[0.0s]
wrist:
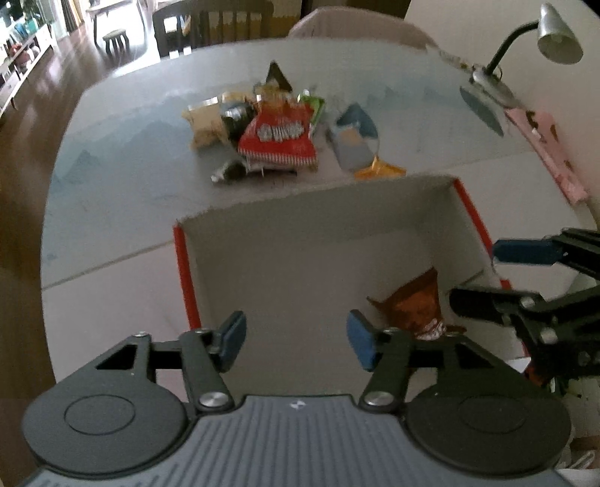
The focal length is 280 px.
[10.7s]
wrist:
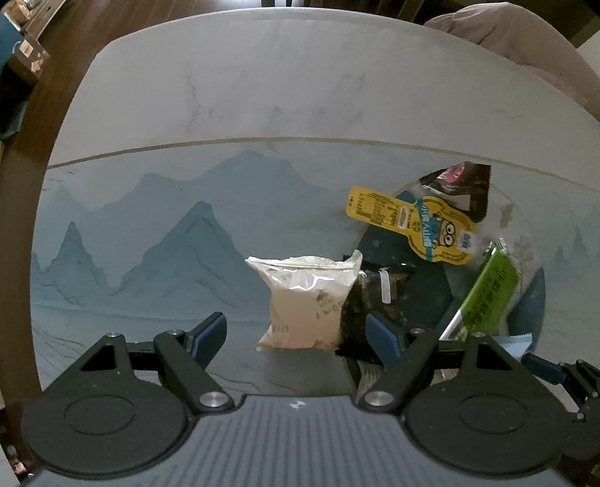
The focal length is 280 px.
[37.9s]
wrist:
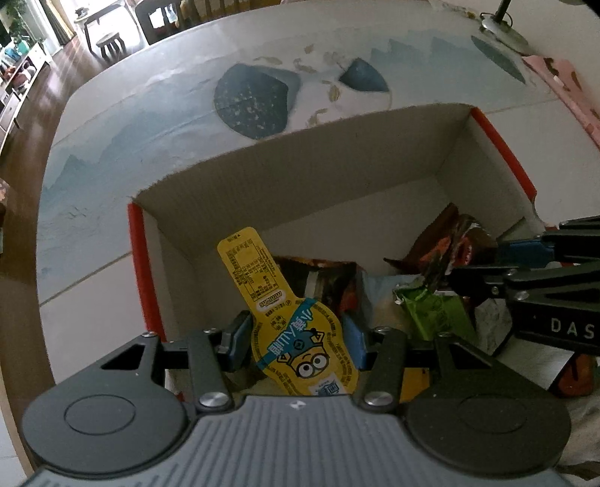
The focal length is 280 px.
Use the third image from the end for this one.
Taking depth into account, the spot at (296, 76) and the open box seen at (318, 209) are 37.2 cm apart.
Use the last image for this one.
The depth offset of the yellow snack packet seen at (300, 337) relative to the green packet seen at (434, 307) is -2.7 cm.
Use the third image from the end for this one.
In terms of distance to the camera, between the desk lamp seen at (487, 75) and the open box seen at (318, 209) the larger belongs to the desk lamp.
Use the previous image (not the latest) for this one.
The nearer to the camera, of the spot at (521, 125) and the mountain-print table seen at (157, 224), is the mountain-print table seen at (157, 224).
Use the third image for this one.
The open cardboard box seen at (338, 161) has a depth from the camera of 20.5 cm.
